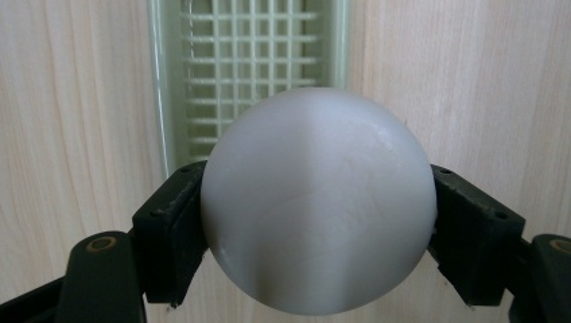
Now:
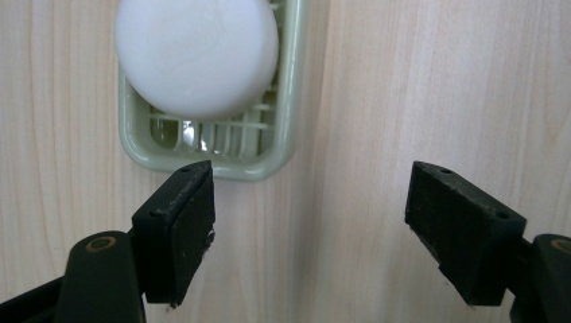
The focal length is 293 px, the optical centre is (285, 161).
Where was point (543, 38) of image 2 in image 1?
out of view
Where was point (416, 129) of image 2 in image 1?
[462, 149]
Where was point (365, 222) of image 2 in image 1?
hidden
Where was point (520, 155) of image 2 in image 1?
out of view
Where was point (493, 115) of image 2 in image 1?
[543, 129]
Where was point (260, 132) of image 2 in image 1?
hidden
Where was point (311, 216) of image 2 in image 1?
hidden
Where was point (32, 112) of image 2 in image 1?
[66, 156]
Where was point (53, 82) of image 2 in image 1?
[83, 126]
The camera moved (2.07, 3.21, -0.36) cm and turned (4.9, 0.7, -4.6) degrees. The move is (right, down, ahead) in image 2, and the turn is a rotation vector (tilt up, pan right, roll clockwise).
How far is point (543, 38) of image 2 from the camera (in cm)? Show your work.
Same point in image 1: out of view, so can't triangulate
Depth: about 14.9 cm
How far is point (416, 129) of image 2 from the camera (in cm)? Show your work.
Same point in image 1: (462, 149)
Lens distortion: small
With the camera's turn undone = (462, 149) rotated by (-4.9, -0.7, 4.6) degrees = (457, 188)
Parallax in y = 188 - 129 = 59 px
Pixels from centre = 188 - 161 = 27 px
Depth = (focal length * move down - pixels from centre * move ahead) / parallax = (293 * 3.21 - 27 * (-0.36)) / 59 = (940.53 - (-9.72)) / 59 = 950.25 / 59 = 16.1 cm
